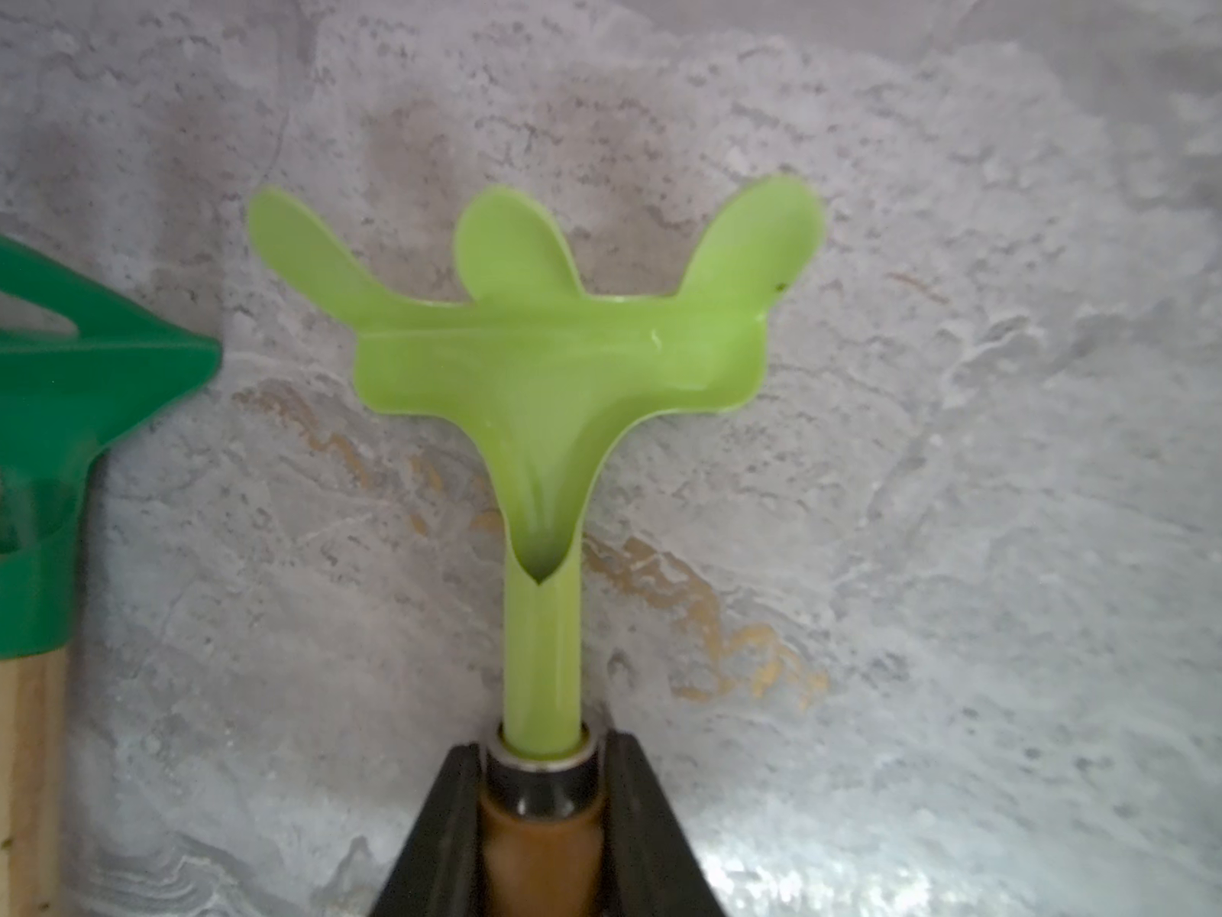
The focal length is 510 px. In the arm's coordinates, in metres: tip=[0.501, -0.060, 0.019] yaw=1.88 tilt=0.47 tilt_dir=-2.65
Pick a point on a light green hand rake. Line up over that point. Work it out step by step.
Light green hand rake: pixel (536, 356)
Spot straight below the gripper: (542, 759)
Offset right in the picture ≈ 0.000 m
Offset up in the picture ≈ 0.068 m
Picture right, in the arm's axes = (cos(yaw), sin(yaw)) = (cos(1.88), sin(1.88)) = (-0.304, 0.953)
Picture up, in the arm's axes = (-sin(yaw), cos(yaw)) = (-0.953, -0.304)
Move = offset right · picture right + offset up · picture up = 0.000 · (-0.304, 0.953) + 0.068 · (-0.953, -0.304) = (-0.065, -0.021) m
Target = tip + move = (0.501, -0.060) + (-0.065, -0.021) = (0.436, -0.081) m
Distance to move = √((-0.065)² + (-0.021)²) = 0.068 m
Lined up to begin with (within 0.02 m)? 0.068 ≥ 0.02, so no
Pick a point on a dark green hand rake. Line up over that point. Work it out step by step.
Dark green hand rake: pixel (20, 396)
Spot straight below the gripper: (542, 759)
Offset right in the picture ≈ -0.105 m
Offset up in the picture ≈ 0.065 m
Picture right, in the arm's axes = (cos(yaw), sin(yaw)) = (cos(1.88), sin(1.88)) = (-0.304, 0.953)
Picture up, in the arm's axes = (-sin(yaw), cos(yaw)) = (-0.953, -0.304)
Move = offset right · picture right + offset up · picture up = -0.105 · (-0.304, 0.953) + 0.065 · (-0.953, -0.304) = (-0.030, -0.120) m
Target = tip + move = (0.501, -0.060) + (-0.030, -0.120) = (0.471, -0.180) m
Distance to move = √((-0.030)² + (-0.120)²) = 0.124 m
Lined up to begin with (within 0.02 m)? 0.124 ≥ 0.02, so no
